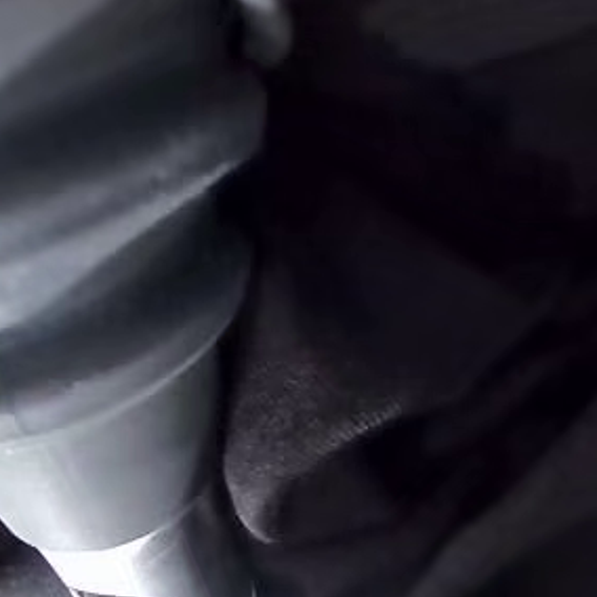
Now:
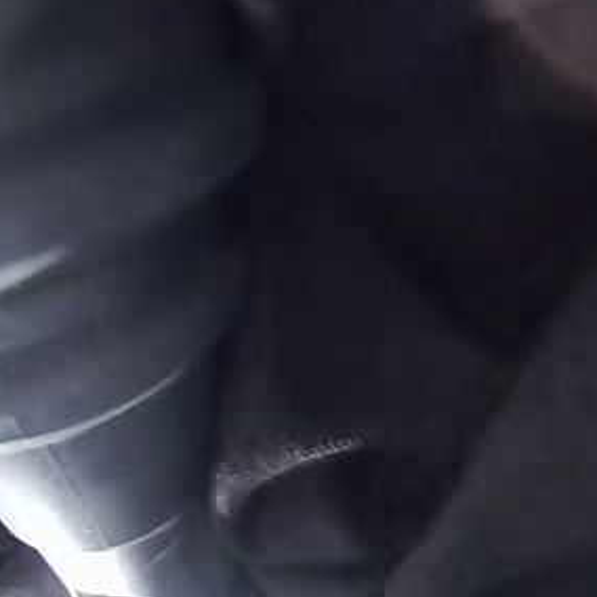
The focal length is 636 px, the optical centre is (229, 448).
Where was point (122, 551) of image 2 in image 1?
moved
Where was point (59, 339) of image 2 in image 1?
moved
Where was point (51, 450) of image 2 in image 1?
moved
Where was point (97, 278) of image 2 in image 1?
moved
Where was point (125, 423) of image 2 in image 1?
moved
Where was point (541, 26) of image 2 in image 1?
out of view
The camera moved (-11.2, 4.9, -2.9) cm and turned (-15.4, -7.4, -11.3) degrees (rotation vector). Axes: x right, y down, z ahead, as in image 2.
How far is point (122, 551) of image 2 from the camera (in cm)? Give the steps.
Same point in image 1: it moved, so can't triangulate
Depth by eye ≈ 7.9 cm
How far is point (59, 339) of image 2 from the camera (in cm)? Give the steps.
Same point in image 1: it moved, so can't triangulate
Depth by eye ≈ 6.6 cm
